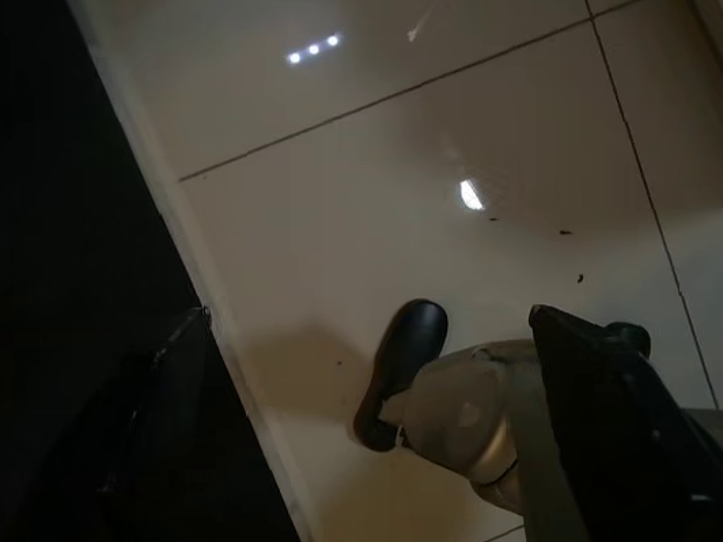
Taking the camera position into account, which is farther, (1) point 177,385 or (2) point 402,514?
(2) point 402,514

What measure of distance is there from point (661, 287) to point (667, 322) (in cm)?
4.6

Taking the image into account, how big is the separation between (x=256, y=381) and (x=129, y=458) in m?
0.604

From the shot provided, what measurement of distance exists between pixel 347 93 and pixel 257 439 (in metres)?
0.425

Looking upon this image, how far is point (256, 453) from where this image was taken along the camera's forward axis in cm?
65.2

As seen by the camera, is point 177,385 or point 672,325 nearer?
point 177,385

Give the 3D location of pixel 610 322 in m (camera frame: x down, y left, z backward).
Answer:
(0.065, -0.312, -0.706)

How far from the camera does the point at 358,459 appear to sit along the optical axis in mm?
677

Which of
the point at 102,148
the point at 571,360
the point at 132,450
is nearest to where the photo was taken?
the point at 132,450

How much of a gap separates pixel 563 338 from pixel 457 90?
0.618 m

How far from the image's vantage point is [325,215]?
0.656m

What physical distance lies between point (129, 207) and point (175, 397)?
1.902 ft

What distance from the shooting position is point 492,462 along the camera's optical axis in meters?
0.295

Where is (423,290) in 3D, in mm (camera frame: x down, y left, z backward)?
(23, -74, -676)

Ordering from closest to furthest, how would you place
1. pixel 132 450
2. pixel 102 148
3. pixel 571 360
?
pixel 132 450, pixel 571 360, pixel 102 148

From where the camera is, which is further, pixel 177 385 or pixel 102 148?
pixel 102 148

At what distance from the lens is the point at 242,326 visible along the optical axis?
65.1 cm

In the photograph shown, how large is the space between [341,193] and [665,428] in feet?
1.959

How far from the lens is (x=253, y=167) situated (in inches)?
25.30

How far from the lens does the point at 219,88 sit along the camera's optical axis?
0.633 metres

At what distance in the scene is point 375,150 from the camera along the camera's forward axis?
660 millimetres

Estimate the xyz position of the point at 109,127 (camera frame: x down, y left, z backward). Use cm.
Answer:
(-16.1, 28.1, -60.0)

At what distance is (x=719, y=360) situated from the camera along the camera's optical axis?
0.727 meters
